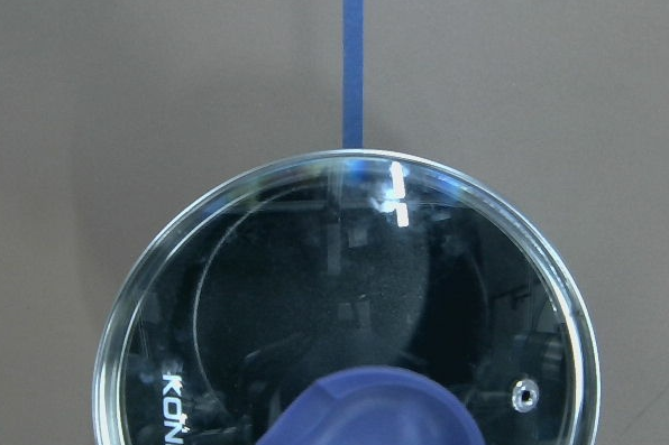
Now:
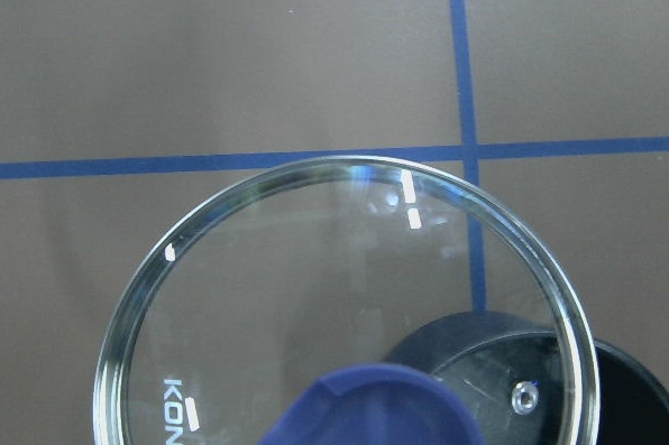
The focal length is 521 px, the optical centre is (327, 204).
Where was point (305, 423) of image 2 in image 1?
moved
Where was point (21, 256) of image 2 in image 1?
out of view
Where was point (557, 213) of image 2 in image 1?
[467, 49]
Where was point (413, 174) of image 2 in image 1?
moved
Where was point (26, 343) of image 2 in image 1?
out of view
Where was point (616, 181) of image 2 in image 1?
[552, 10]
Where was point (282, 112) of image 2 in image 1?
out of view
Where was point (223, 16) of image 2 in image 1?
out of view
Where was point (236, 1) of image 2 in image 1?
out of view
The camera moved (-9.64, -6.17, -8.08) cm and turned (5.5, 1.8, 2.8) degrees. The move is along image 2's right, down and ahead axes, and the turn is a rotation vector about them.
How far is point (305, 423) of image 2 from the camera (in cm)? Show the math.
Match in image 1: it moved, so can't triangulate
Depth by eye ~ 14.6 cm
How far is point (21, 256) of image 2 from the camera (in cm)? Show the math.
Match in image 1: out of view, so can't triangulate
Depth by eye ~ 32.5 cm
